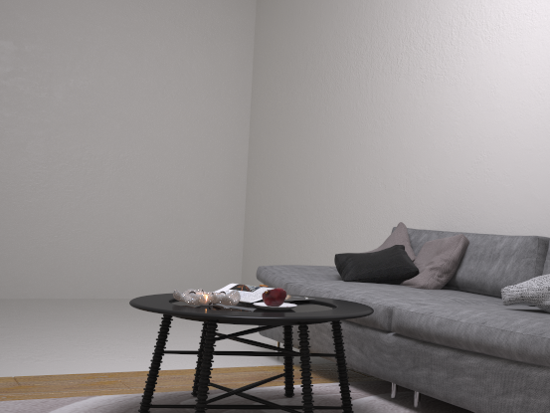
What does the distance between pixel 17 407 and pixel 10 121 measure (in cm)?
466

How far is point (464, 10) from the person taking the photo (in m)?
5.33

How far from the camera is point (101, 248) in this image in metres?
8.07

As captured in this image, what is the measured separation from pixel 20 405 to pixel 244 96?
5.38 m

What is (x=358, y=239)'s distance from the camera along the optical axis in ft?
21.2

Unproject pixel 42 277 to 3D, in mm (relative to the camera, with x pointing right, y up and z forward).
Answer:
(-1992, -602, 7878)

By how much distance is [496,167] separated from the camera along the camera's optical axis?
497 centimetres

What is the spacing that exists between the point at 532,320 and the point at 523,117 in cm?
195

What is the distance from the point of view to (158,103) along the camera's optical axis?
27.1 feet

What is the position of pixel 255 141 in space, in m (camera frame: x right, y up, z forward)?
(-0.19, 0.62, 8.44)

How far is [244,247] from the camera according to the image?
28.1 ft

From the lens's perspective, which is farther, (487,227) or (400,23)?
(400,23)

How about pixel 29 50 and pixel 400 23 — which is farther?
pixel 29 50

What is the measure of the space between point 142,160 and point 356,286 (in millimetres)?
4198

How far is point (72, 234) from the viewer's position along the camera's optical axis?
797cm

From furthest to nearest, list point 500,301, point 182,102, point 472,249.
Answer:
point 182,102
point 472,249
point 500,301

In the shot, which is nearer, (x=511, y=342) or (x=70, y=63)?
(x=511, y=342)

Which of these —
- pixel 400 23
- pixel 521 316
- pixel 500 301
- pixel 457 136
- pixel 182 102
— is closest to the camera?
pixel 521 316

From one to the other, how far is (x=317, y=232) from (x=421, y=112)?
1699 mm

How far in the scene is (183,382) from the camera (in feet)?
13.7

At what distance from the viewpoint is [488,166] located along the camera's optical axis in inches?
198

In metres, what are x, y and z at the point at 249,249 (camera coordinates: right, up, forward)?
(-0.24, -0.40, 8.44)

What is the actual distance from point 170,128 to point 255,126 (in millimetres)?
796
